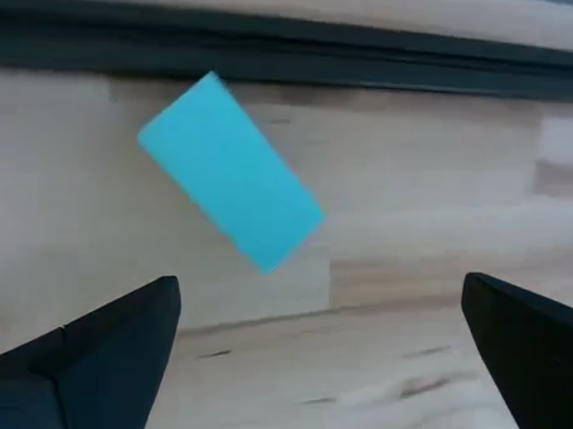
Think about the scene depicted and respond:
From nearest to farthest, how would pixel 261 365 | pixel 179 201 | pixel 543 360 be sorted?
pixel 543 360
pixel 179 201
pixel 261 365

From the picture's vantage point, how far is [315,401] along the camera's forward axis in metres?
0.19

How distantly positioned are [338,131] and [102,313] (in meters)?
0.12

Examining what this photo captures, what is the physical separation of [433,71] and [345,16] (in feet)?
0.14

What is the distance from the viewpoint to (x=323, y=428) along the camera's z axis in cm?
19.2

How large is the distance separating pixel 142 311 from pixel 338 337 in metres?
0.12

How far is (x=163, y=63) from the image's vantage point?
13.4 cm

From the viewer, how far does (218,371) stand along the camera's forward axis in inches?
6.68

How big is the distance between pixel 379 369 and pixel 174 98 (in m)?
0.15

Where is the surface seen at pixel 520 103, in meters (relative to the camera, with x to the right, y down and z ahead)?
(0.116, -0.055, 0.202)

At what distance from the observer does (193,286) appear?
0.16 m

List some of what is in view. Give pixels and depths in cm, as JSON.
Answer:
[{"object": "light teal block", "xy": [232, 171], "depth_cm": 12.9}, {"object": "dark rail", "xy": [280, 55], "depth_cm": 14.6}]

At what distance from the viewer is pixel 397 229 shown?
0.19 meters

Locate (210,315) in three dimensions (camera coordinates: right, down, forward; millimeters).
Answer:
(-31, 41, 165)

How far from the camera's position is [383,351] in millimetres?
197

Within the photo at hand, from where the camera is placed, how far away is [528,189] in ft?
0.70

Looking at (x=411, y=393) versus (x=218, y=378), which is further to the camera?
(x=411, y=393)
